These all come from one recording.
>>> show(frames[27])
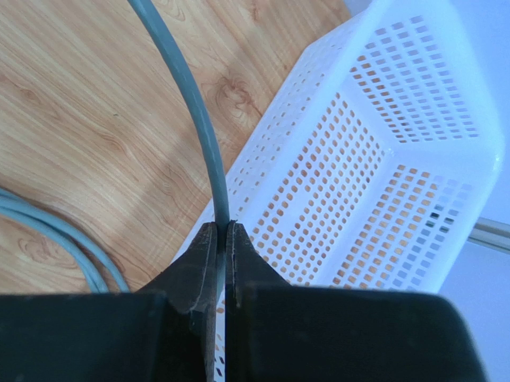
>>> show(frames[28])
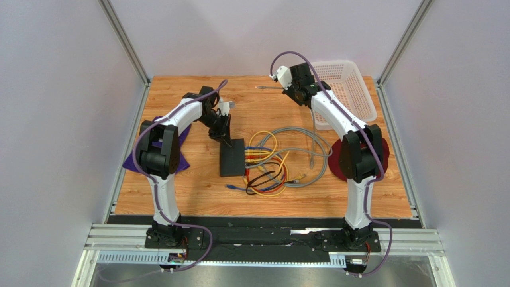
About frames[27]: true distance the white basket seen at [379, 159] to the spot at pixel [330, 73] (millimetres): 221
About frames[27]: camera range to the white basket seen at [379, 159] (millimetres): 430
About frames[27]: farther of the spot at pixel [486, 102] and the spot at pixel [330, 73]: spot at pixel [486, 102]
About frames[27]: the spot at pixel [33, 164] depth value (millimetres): 218
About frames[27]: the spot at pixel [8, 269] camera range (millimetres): 222
